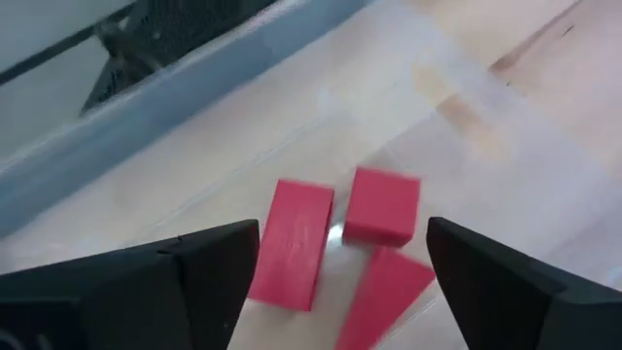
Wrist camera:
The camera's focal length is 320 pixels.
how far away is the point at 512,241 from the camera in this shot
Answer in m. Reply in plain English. 0.174 m, roughly.
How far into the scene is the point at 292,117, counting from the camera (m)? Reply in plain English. It's about 0.211 m away.
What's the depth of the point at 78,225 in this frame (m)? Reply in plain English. I'd estimate 0.190 m.
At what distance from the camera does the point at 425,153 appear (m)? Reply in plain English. About 0.196 m from the camera.
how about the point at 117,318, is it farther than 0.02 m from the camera yes
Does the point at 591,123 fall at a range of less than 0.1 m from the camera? no
